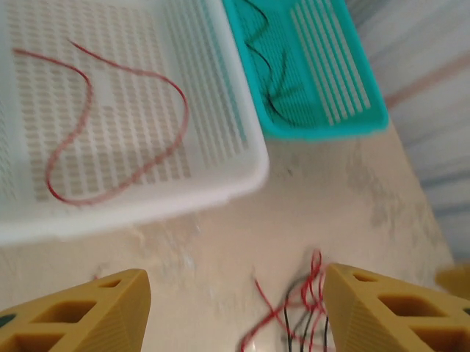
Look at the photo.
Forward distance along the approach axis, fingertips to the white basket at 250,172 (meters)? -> 0.201 meters
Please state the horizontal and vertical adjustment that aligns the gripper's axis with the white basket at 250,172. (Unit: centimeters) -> Right by 1.6 centimeters / down by 5.8 centimeters
